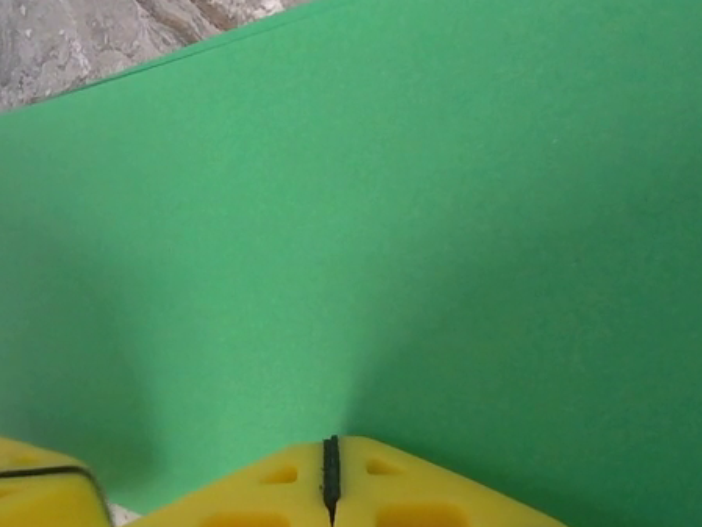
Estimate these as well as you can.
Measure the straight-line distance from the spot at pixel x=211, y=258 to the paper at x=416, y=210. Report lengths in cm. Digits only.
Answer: 4
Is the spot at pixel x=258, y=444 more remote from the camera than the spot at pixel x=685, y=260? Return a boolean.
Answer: true
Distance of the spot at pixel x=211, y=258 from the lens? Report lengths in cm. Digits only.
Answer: 11
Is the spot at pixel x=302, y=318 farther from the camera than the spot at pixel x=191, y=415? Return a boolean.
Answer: false
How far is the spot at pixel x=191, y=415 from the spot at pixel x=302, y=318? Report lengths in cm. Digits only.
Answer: 4
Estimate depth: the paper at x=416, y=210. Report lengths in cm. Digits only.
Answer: 9
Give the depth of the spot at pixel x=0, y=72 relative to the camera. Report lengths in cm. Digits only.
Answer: 16
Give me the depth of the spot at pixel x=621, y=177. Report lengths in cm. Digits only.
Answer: 7
